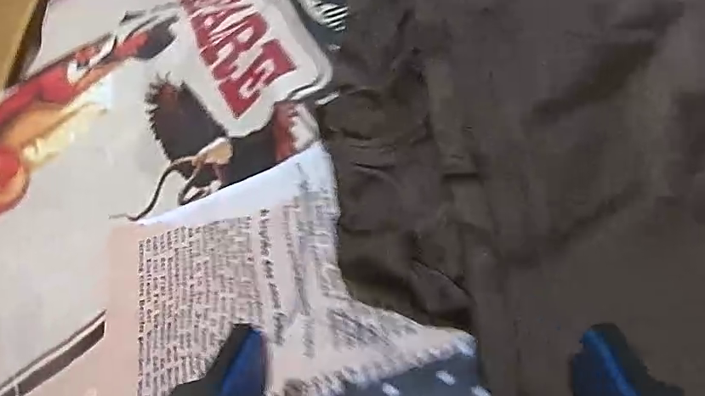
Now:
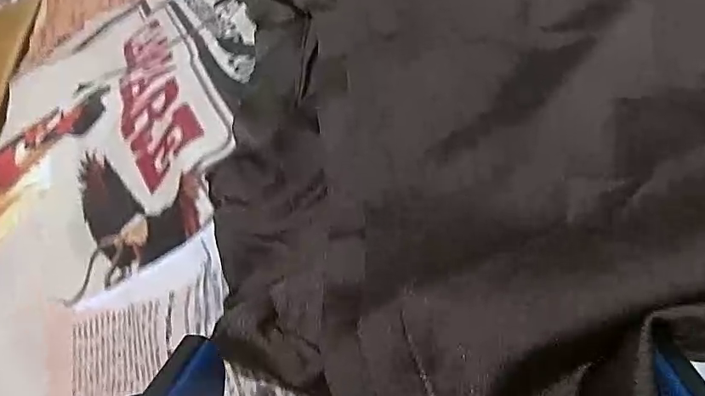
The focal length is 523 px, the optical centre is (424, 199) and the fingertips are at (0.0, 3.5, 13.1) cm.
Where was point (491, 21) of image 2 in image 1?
[572, 13]
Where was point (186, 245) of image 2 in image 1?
[278, 167]
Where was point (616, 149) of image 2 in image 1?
[681, 133]
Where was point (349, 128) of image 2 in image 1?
[453, 85]
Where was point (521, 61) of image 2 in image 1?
[598, 50]
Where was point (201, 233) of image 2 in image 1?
[295, 157]
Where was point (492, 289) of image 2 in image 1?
[595, 238]
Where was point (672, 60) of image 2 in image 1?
out of view
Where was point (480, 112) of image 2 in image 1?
[566, 88]
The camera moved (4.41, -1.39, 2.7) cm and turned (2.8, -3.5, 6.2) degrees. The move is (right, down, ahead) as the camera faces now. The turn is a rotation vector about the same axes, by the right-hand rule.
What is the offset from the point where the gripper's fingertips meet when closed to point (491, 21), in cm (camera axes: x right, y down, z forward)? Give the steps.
In image 1: (572, 13)
Lens distortion: too large to triangulate
Estimated depth ≈ 19.0 cm
Right of the camera ≈ 2.6 cm
Down from the camera ≈ -6.8 cm
From the fingertips = (right, down, depth) - fingertips = (2.6, -6.8, 19.0) - (0.0, 3.5, 13.1) = (2.6, -10.3, 5.9) cm
Would closing now pinch that exact spot? no
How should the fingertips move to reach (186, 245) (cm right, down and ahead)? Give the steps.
In image 1: (278, 167)
Lens distortion: too large to triangulate
Estimated depth ≈ 18.3 cm
Right of the camera ≈ -9.0 cm
Down from the camera ≈ 1.7 cm
From the fingertips = (right, down, depth) - fingertips = (-9.0, 1.7, 18.3) - (0.0, 3.5, 13.1) = (-9.0, -1.8, 5.2) cm
Would closing now pinch that exact spot? no
